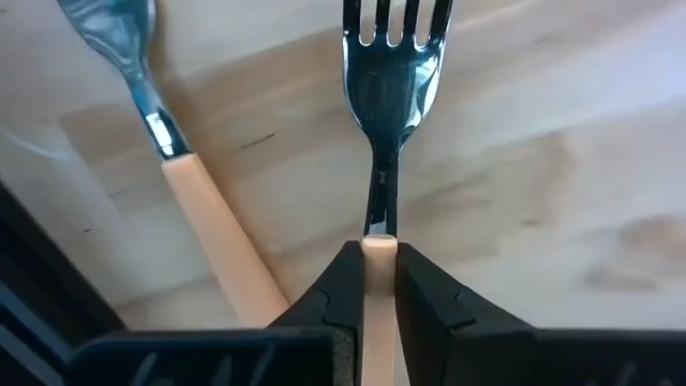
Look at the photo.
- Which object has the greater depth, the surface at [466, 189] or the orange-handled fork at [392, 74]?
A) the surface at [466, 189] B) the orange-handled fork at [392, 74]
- A
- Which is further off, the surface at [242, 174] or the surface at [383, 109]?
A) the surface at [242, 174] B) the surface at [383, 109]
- A
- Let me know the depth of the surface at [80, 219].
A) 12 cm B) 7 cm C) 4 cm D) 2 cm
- A
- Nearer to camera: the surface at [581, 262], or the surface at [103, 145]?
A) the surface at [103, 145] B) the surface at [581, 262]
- A
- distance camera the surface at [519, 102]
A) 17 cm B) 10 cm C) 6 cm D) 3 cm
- B
